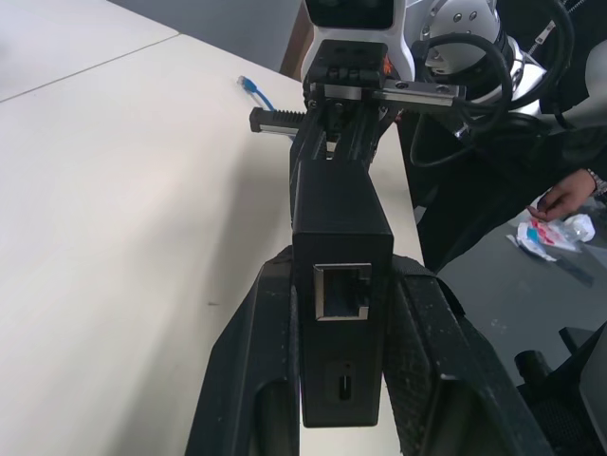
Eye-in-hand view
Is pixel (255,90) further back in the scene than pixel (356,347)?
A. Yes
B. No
A
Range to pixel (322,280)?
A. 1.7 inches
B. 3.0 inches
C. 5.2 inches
B
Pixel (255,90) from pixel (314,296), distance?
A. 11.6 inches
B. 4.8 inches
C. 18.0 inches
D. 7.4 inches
C
